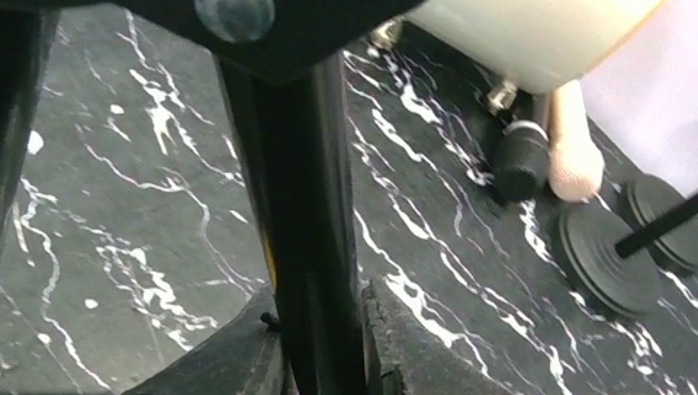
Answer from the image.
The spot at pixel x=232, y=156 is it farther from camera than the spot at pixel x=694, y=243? Nope
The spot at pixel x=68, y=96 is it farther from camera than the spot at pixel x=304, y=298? Yep
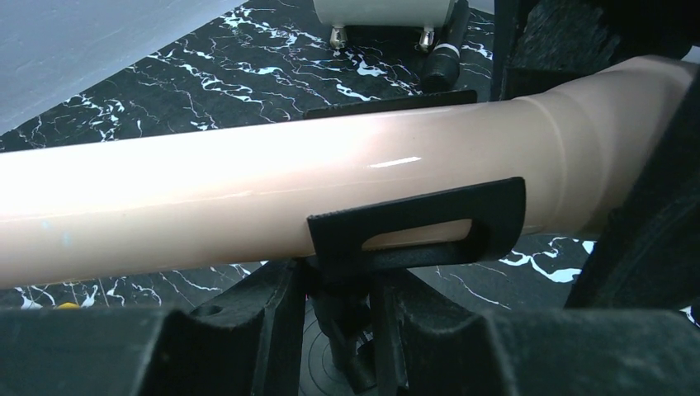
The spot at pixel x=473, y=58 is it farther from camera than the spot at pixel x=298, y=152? Yep
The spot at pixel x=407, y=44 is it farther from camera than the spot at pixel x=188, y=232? Yep
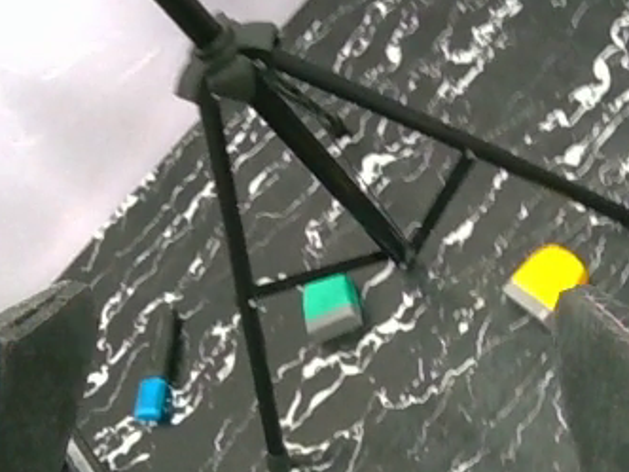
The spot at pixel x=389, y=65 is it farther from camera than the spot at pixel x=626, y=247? Yep
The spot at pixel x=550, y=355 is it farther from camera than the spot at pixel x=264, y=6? Nope
